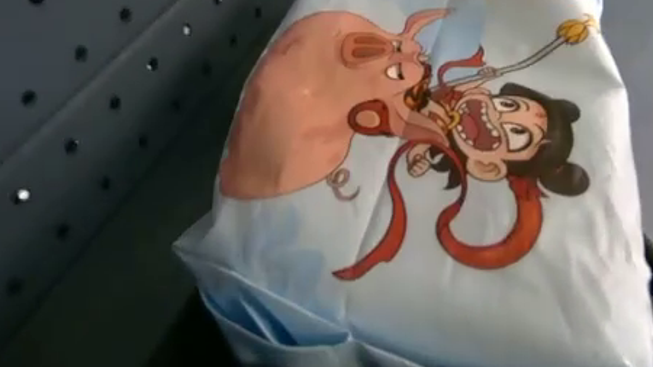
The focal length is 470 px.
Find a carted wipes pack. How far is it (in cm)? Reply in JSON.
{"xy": [414, 250], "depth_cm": 6.2}
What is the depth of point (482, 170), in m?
0.066
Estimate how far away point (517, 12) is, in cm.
8.5
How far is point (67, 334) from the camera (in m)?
0.176
